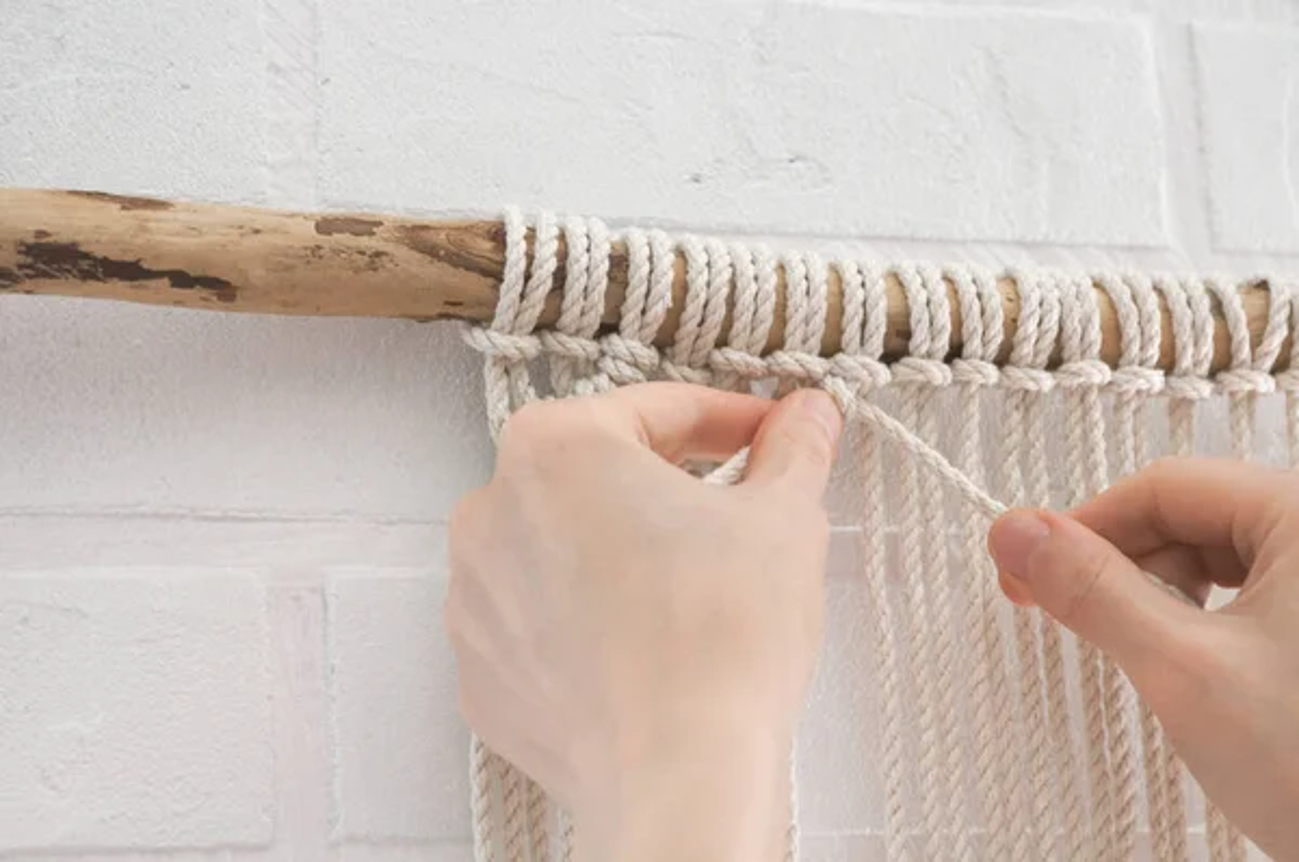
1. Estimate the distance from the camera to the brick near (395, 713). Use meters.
0.582
